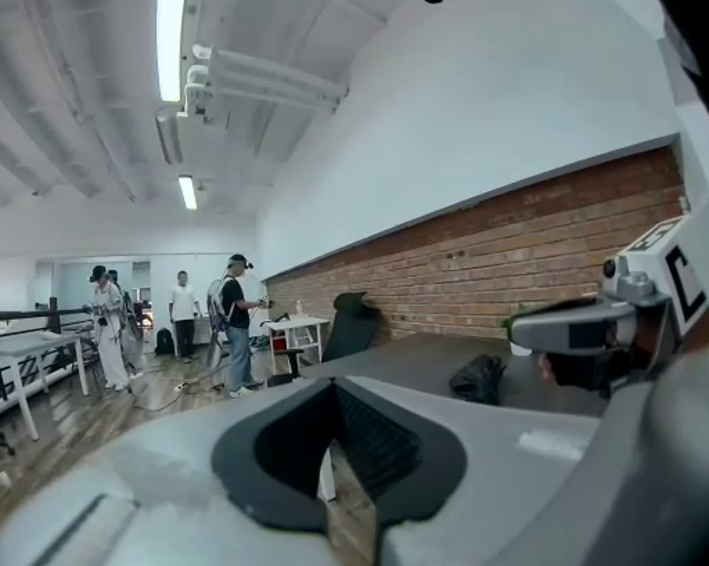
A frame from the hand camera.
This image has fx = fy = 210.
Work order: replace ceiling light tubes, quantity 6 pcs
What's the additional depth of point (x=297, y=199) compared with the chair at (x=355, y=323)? Roughly 0.81m farther from the camera.
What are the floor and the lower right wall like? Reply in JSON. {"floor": "wood", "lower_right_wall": "brick"}
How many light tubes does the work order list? The work order lists 6 pcs of ceiling light tubes.
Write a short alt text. A wide-angle view past a gripper shows people standing in a workspace with a brick and white wall.
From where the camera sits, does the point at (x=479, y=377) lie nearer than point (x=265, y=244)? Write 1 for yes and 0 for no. 1
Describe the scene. Several people stand in a bright indoor room with a wooden floor, white tables and a black office chair. A long wall is brick below and white above, and lit tube lights hang from the ceiling. Grey and black gripper parts fill the foreground, and a dark table with a crumpled black item lies beyond them.
